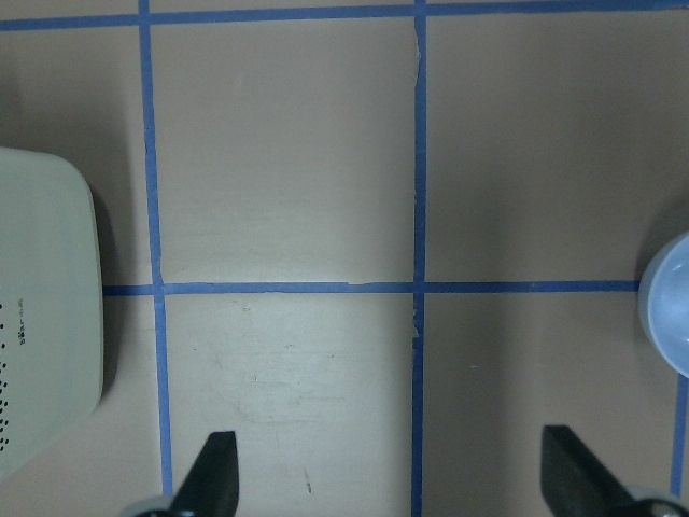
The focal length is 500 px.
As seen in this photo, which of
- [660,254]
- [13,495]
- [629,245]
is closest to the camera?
[660,254]

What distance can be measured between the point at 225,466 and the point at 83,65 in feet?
1.426

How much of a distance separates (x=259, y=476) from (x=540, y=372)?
0.281 meters

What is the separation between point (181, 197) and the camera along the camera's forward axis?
45.0cm

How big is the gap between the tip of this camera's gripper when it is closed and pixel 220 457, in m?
0.056

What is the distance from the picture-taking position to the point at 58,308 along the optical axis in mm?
383

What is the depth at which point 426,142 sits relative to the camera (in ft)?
1.430

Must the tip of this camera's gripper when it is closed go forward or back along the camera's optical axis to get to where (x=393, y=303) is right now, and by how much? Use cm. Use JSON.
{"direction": "forward", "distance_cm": 29.3}

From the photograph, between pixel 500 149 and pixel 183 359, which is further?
pixel 183 359

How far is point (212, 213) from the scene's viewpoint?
1.479 feet

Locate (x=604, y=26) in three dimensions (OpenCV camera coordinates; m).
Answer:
(0.216, -0.197, 0.418)

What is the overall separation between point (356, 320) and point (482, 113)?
0.213 meters

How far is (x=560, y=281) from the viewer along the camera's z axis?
0.444 m

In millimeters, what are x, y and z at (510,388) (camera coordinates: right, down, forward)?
(149, 117, 457)

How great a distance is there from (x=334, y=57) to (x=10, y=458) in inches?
15.31

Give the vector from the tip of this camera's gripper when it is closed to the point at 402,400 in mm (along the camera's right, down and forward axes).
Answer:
(38, 72, 302)

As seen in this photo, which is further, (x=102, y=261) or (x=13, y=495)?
(x=13, y=495)

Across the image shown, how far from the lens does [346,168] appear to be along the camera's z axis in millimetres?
441

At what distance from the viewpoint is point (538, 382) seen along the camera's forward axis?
1.493 feet

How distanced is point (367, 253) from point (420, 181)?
0.259 ft

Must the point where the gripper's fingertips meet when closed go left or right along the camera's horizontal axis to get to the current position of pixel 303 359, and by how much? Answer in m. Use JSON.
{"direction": "left", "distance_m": 0.053}

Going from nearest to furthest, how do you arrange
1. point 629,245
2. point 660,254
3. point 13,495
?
point 660,254 < point 629,245 < point 13,495

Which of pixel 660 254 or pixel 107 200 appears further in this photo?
pixel 107 200

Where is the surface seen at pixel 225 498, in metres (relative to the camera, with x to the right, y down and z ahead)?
(-0.032, 0.062, 0.130)

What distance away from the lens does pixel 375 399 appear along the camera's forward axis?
0.463 m

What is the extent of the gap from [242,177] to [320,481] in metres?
0.295

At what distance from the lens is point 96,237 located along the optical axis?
0.436m
